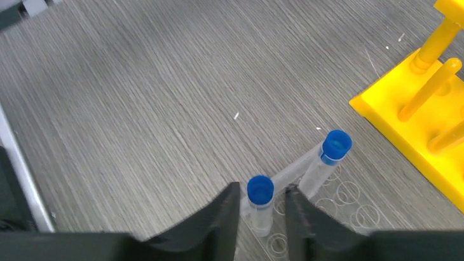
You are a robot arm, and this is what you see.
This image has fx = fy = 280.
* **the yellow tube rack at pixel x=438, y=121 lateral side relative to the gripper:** right
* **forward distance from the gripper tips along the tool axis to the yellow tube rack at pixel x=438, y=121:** 2.9 in
